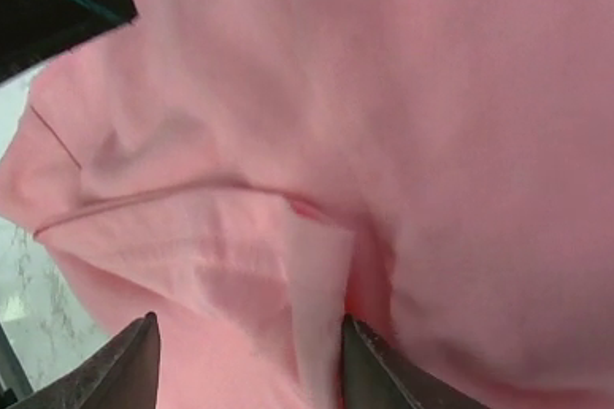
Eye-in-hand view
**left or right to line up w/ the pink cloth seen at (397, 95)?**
right

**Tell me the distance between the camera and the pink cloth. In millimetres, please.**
148

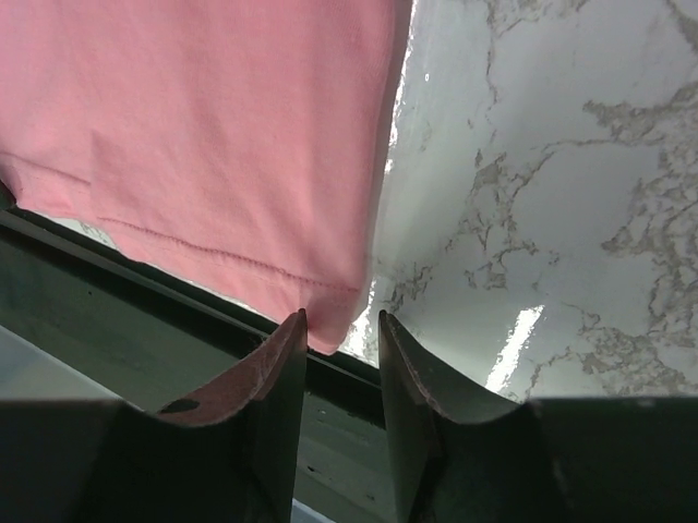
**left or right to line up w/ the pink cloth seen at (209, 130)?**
left

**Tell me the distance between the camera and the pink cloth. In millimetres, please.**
135

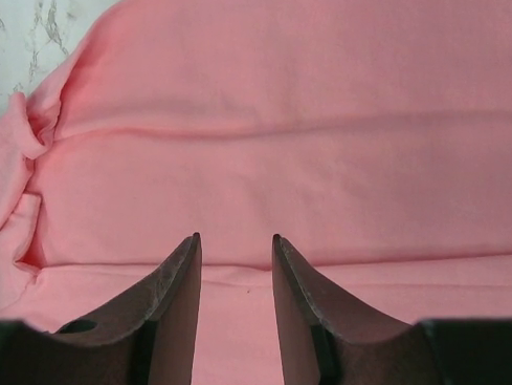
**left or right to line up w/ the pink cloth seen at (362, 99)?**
right

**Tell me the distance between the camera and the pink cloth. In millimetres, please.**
207

